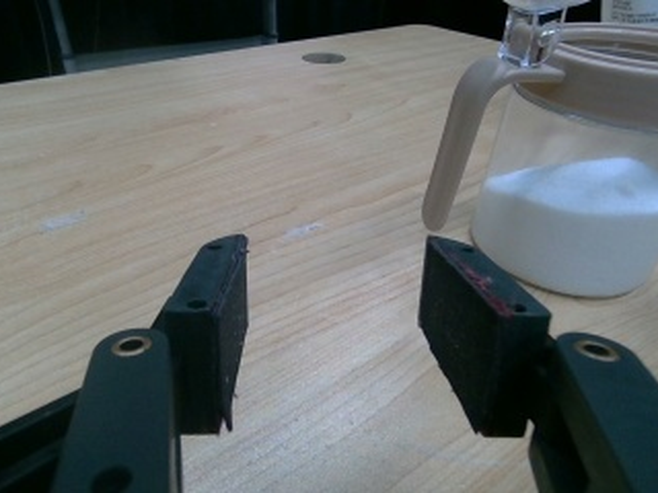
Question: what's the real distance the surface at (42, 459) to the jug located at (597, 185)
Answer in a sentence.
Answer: The straight-line distance between the surface at (42, 459) and the jug located at (597, 185) is 18.6 cm.

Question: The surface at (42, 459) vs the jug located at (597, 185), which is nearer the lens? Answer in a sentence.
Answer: Comparing the surface at (42, 459) with the jug located at (597, 185), the nearer to the camera is the surface at (42, 459).

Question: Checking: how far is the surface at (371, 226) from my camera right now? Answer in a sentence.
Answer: Measured from the camera, the surface at (371, 226) is 23.4 cm away.

